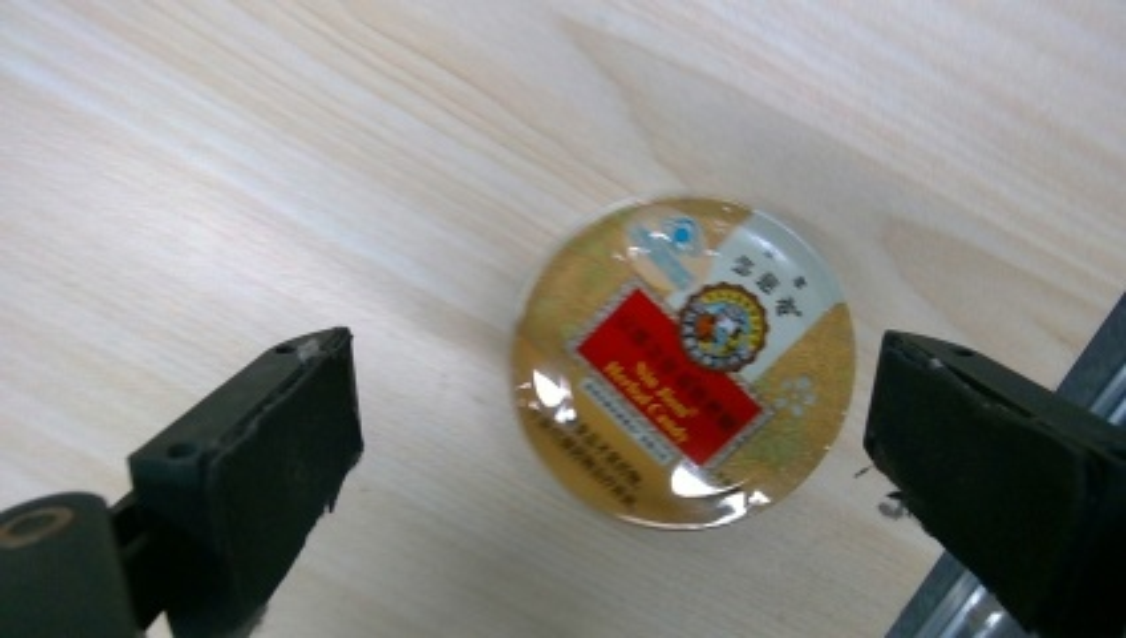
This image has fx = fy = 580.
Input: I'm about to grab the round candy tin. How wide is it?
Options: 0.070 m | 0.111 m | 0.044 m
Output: 0.070 m
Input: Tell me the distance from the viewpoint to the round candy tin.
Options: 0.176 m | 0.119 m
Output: 0.119 m
